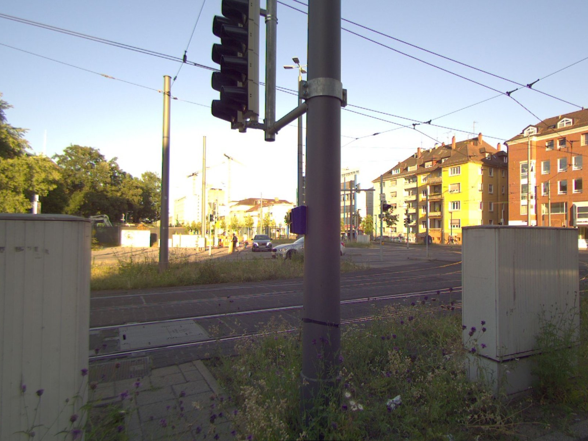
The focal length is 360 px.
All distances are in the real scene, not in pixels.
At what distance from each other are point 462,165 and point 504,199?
12.7 meters

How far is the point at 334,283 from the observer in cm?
1003

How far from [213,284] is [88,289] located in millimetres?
2931

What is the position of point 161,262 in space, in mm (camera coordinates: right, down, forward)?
(-4272, 1295, 11982)

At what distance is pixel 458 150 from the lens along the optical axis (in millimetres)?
68964

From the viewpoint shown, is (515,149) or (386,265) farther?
(515,149)

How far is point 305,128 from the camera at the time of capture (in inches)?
100

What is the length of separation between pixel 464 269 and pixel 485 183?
7401 centimetres

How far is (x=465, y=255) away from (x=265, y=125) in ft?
7.20

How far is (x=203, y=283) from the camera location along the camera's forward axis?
10145mm

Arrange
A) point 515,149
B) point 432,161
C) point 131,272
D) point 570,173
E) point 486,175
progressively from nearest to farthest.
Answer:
point 131,272, point 570,173, point 515,149, point 486,175, point 432,161

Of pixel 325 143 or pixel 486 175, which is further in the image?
pixel 486 175

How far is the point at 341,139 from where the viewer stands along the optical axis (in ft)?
8.20

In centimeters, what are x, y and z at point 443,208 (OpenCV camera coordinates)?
(2950, -229, 6954)

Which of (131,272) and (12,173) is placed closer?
(131,272)

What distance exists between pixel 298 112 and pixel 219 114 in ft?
4.74

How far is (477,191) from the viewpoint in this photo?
218 feet

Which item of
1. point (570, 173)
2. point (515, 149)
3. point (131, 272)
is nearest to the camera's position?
point (131, 272)

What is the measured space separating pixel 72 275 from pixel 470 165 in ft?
225

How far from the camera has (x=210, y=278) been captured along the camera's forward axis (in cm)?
1061

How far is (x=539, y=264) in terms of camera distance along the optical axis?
3.11 meters

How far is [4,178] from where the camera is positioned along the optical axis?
161ft

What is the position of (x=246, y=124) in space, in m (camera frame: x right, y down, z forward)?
(-0.48, -0.92, 3.67)
